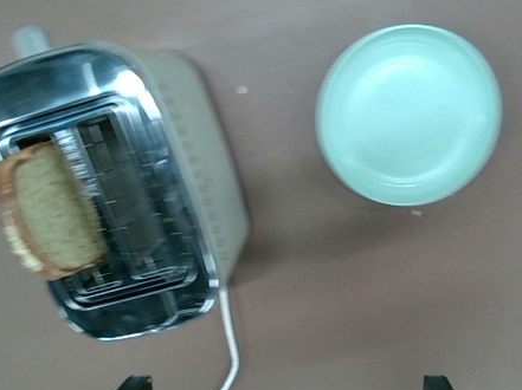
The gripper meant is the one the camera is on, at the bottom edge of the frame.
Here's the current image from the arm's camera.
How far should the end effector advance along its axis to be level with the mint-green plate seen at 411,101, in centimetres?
Depth-wise, along the approach, the mint-green plate seen at 411,101 lies in front of the fingers by 37.2 centimetres.
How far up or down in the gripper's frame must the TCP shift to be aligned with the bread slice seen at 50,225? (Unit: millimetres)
For the arm to point straight at the bread slice seen at 50,225, its up/down shift in the end effector's frame is 34 millimetres up.
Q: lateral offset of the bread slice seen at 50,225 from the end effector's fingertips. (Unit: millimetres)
For the fingers to line up with the bread slice seen at 50,225, the hand should shift 201 millimetres to the left.
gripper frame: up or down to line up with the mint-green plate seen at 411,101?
In the gripper's frame, the vertical direction toward the mint-green plate seen at 411,101 is up.
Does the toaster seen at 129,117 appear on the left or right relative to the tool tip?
To reach the toaster seen at 129,117, the hand has to go left.
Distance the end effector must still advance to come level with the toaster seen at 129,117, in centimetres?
To be level with the toaster seen at 129,117, the gripper must still advance 20.2 centimetres.
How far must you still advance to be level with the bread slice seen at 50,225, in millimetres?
Counting only the direction the gripper points, the bread slice seen at 50,225 is ahead of the jaw tips by 197 millimetres.
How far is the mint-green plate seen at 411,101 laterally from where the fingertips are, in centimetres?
I need to move sideways to line up with the mint-green plate seen at 411,101, and the move is 11.4 centimetres to the right.
